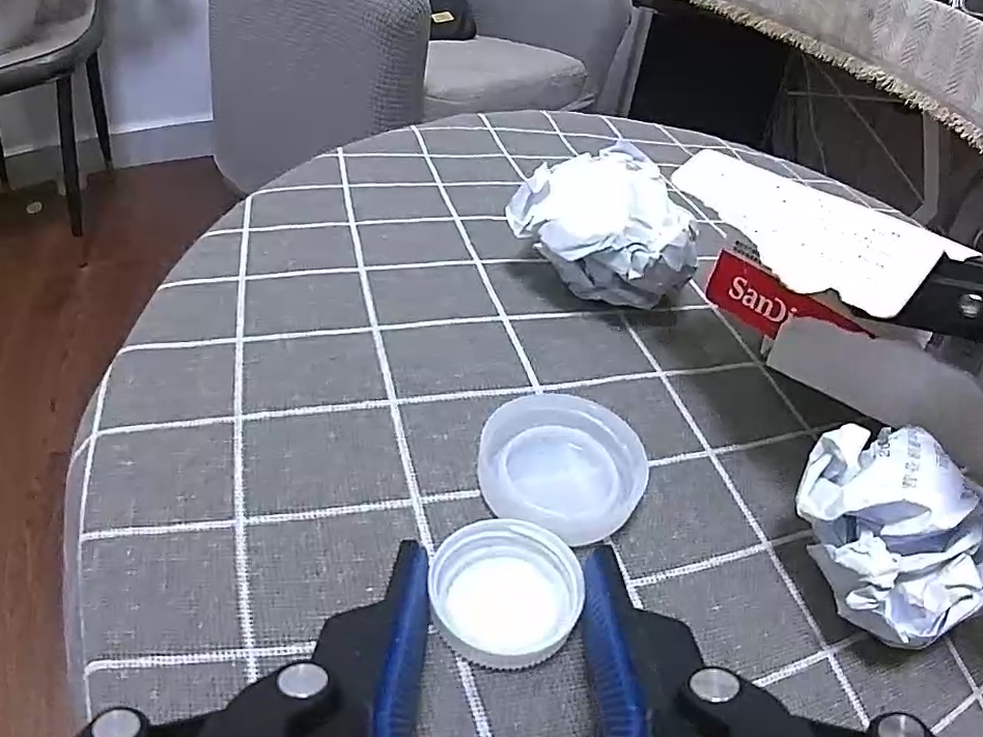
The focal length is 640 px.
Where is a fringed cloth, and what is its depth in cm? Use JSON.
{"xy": [978, 57], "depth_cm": 61.9}
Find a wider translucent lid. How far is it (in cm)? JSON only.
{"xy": [563, 466], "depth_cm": 15.1}
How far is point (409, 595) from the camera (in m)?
0.102
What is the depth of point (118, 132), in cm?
125.8
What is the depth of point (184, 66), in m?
1.225
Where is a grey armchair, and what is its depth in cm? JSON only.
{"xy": [325, 26], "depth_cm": 71.5}
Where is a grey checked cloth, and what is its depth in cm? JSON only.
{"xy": [304, 358], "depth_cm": 17.2}
